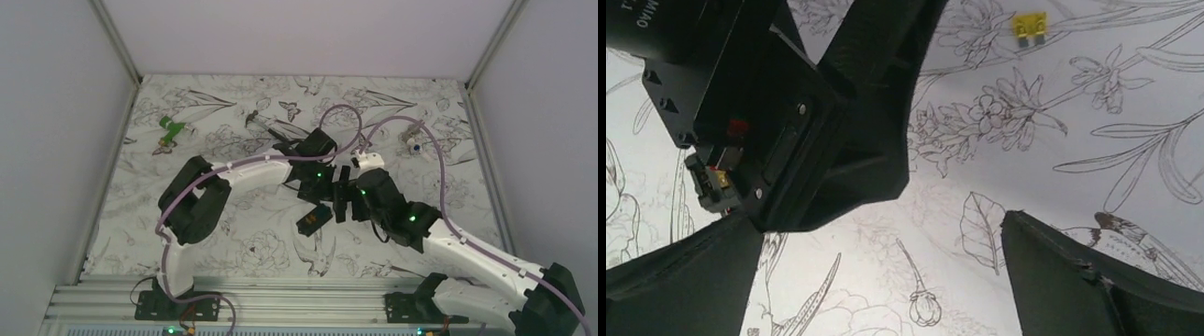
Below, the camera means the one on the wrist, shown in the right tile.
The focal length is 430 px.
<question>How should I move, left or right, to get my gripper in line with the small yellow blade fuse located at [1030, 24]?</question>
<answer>The small yellow blade fuse located at [1030, 24]? right.</answer>
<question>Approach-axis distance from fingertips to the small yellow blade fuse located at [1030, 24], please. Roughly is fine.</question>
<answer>14 cm or so.</answer>
